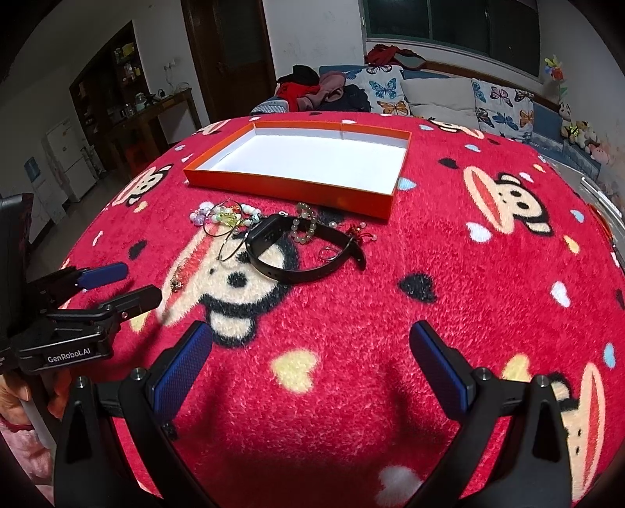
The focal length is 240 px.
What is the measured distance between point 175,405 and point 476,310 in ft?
0.657

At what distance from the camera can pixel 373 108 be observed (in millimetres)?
1377

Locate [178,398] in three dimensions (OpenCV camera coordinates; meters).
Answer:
(-0.052, 0.055, 0.069)

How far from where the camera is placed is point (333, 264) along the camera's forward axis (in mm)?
188

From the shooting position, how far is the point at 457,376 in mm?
65

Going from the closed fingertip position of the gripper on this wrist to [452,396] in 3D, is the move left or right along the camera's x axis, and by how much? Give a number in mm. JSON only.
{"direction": "right", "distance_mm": 47}

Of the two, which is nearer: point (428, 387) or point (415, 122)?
point (428, 387)

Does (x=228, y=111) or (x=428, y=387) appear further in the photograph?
(x=228, y=111)

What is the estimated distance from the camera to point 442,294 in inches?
6.64

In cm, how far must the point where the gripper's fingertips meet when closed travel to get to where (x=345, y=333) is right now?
3.9

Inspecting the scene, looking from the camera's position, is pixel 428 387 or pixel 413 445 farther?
pixel 428 387

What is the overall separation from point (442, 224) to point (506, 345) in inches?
5.51

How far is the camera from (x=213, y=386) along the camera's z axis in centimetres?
13.8

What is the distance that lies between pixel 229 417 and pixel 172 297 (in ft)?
0.404

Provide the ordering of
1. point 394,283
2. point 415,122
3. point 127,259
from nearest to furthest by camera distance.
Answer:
point 394,283 < point 127,259 < point 415,122

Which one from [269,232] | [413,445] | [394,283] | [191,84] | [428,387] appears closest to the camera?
[413,445]

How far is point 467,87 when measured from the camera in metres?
1.170

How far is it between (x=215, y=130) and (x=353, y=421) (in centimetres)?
67.6

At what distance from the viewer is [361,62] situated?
148.0 cm

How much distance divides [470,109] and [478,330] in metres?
1.882

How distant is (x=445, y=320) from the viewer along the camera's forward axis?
0.500ft

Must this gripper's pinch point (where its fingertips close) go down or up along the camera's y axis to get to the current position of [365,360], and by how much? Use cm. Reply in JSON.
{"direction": "down", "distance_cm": 3.2}

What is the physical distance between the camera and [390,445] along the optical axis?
0.336 feet

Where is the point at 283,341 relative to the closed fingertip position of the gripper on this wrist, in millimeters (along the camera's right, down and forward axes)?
(-22, 24, 29)

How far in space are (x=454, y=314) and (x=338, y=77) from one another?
1744mm

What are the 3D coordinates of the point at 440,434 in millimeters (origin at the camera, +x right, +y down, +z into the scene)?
(78, 110, 100)

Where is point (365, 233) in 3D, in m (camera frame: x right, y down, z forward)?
(0.049, -0.020, 0.221)
